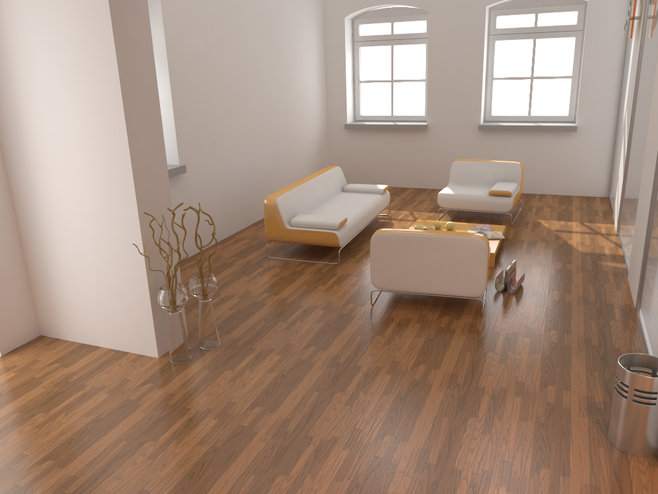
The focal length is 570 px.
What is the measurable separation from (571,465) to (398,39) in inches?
292

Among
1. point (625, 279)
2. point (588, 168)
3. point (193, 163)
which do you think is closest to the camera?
point (625, 279)

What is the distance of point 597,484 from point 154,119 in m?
3.29

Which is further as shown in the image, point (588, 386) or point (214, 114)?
point (214, 114)

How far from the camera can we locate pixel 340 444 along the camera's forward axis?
3038mm

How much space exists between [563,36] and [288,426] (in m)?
7.13

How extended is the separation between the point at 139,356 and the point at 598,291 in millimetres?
3770

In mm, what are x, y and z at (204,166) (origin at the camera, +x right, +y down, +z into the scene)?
(-1365, -879, 6258)

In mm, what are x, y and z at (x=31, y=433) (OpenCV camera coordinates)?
(-1681, 1054, 3216)

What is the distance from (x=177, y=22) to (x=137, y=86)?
2.38m

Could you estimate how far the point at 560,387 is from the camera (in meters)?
3.49

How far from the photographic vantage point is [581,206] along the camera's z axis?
7.66 meters

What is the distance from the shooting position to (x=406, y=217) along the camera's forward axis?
24.3 ft

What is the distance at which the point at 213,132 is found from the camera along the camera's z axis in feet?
20.9

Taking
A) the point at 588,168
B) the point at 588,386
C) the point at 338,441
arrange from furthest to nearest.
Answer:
1. the point at 588,168
2. the point at 588,386
3. the point at 338,441

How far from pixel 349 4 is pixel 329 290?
5.39 metres

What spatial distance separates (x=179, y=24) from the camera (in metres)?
5.65

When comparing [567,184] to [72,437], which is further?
[567,184]

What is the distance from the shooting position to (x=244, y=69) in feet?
22.5

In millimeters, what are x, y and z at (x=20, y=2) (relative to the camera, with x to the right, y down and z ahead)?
(-1919, -1519, 3550)

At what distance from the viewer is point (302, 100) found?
8.42m

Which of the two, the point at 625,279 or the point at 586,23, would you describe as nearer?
the point at 625,279

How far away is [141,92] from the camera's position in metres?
3.62
